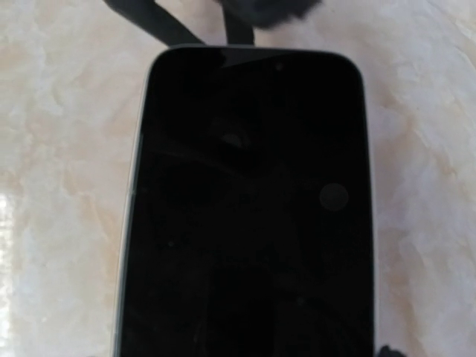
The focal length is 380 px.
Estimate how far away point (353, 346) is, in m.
0.091
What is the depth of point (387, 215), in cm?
19.8
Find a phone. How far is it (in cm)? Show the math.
Position in the image: (248, 260)
Opposite edges: (129, 201), (371, 201)
Size in the image = 371 - 129 = 242 px
True size ≈ 6.8 cm
Depth = focal length · true size / size in the image = 380 · 6.8 / 242 = 10.7 cm
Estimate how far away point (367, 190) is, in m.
0.103
